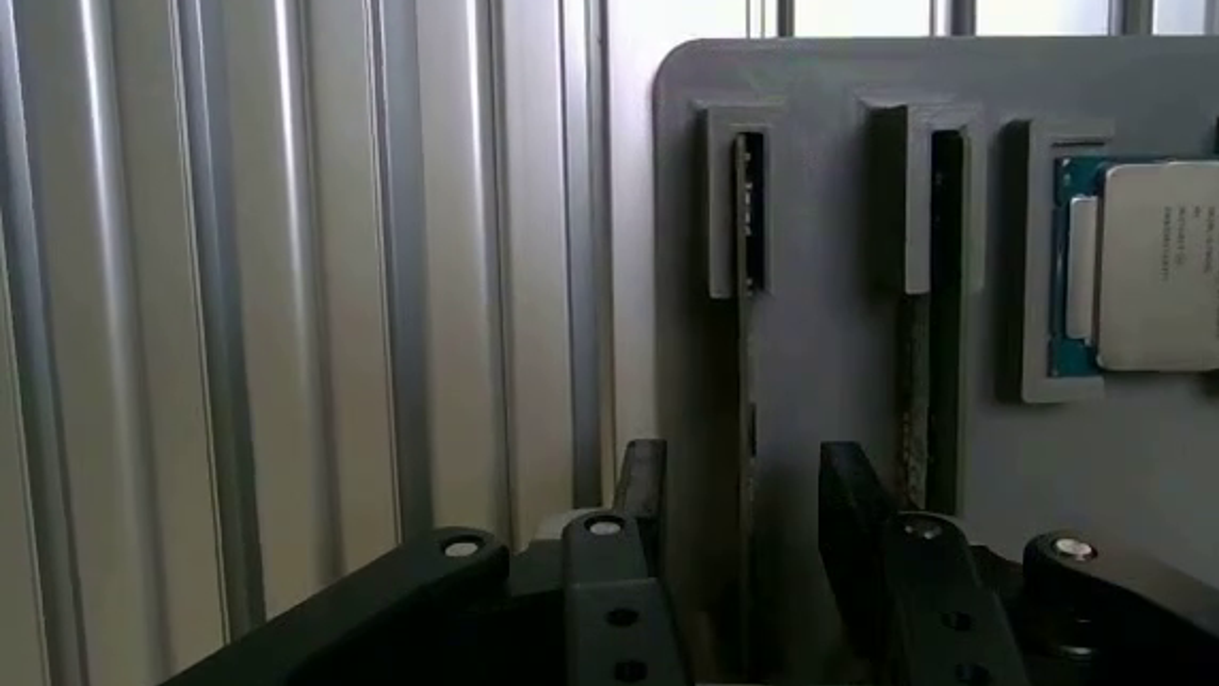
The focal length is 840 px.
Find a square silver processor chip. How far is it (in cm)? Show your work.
Location: (1181, 258)
Edge pixels: (1188, 372), (1195, 159)
Size in pixels = sqrt((1195 - 1188)^2 + (372 - 159)^2) = 213 px
Physical size ≈ 4.3 cm
Distance = focal length * physical size / size in pixels = 840 * 4.3 / 213 = 17.0 cm
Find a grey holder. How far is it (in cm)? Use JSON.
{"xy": [832, 216], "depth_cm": 17.7}
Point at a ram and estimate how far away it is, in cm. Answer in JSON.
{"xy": [746, 365], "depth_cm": 16.0}
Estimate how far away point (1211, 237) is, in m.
0.166
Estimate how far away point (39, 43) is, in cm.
17.6
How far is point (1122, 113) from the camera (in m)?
0.177
